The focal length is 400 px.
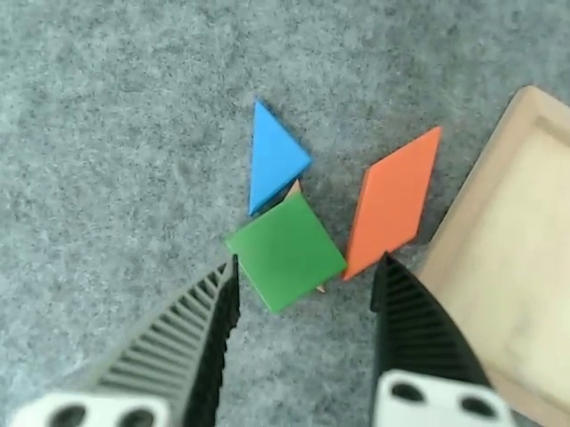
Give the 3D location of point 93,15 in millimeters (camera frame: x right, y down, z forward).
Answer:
(-68, -73, 153)

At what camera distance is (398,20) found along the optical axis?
0.159 m

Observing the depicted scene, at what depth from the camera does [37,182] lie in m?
0.152

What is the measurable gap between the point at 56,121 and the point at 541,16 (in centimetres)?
19.3

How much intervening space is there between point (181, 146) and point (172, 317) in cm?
7.6

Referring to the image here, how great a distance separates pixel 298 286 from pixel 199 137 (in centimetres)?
6.7

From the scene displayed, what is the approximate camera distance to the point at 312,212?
0.143 metres

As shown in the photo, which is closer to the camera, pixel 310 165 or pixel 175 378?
pixel 175 378

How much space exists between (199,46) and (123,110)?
38mm

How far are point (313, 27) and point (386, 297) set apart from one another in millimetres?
107

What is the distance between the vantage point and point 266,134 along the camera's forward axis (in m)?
0.148

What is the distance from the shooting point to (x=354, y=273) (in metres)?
0.151

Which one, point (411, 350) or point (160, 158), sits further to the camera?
point (160, 158)

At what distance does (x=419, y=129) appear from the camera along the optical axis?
0.525ft

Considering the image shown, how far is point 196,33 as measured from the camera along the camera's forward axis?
0.507 feet

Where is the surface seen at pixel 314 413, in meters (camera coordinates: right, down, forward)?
(0.016, 0.080, 0.160)

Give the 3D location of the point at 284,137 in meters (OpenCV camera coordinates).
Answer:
(0.003, -0.027, 0.148)

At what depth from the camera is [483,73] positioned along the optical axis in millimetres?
161

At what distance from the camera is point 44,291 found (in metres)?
0.153

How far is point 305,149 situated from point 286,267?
0.047 m
